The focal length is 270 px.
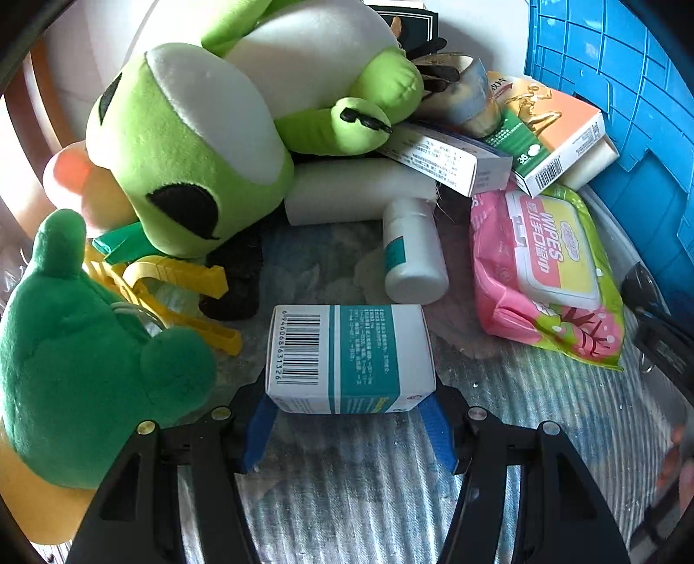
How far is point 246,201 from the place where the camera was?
122mm

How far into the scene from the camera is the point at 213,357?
11.3cm

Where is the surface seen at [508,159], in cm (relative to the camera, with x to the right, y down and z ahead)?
(9.3, -7.5, 11.9)

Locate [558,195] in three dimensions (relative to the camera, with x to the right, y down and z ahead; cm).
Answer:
(16.0, -7.2, 14.5)

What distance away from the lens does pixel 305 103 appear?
119mm

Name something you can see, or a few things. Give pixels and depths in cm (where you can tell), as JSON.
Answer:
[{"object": "blue crate", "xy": [616, 83]}, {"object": "white bottle", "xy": [414, 256], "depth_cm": 13.2}, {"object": "wipes pack", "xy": [549, 273], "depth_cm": 11.3}, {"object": "striped cloth", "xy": [347, 490], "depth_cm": 9.8}, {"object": "frog plush", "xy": [194, 161], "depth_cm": 9.1}]

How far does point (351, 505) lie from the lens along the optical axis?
9.4cm

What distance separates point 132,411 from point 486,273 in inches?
7.05

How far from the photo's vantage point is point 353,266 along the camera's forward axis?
16.6 centimetres

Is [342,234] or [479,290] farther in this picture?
[342,234]

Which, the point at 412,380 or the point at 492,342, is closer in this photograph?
the point at 412,380

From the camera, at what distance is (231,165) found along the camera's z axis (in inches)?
4.01

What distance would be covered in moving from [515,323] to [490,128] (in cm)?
13.1

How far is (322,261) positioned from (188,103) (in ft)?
0.400

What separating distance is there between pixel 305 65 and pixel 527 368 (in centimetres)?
20.5

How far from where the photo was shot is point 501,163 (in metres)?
0.118

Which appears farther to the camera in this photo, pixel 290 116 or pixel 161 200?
pixel 290 116

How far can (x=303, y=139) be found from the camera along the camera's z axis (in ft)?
0.431
